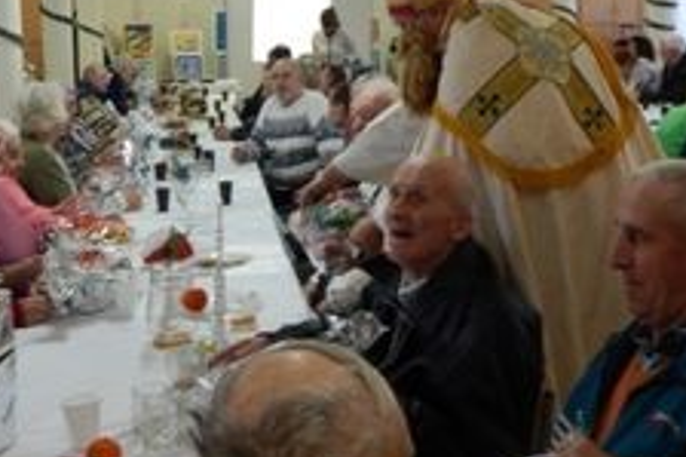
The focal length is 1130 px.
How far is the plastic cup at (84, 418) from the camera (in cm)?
207.2
